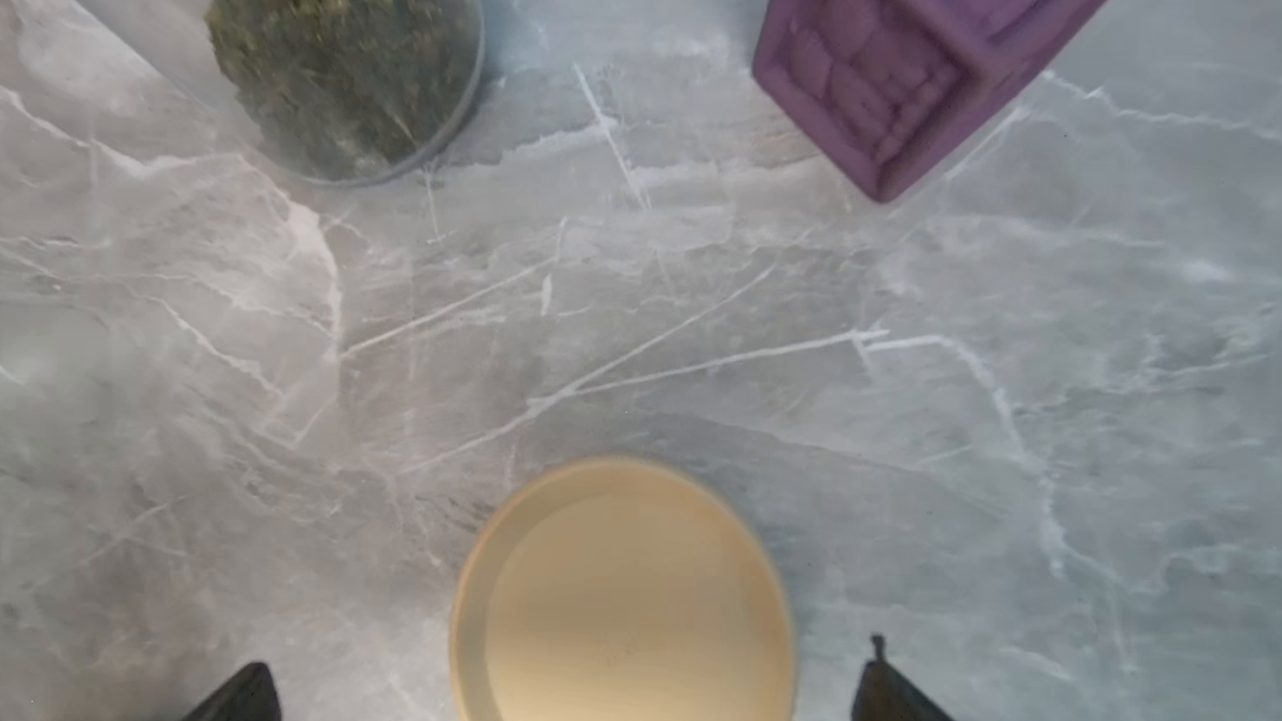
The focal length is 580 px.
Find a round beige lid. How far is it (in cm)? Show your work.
Pixel: (621, 621)
Opposite edges: (450, 655), (794, 655)
Apparent size = 794 − 450 = 344 px
True size ≈ 8.0 cm
Distance from the camera = focal length × true size / apparent size = 580 × 8.0 / 344 = 13.5 cm
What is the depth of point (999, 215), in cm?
16.0
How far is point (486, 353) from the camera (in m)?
0.173
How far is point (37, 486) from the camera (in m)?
0.185
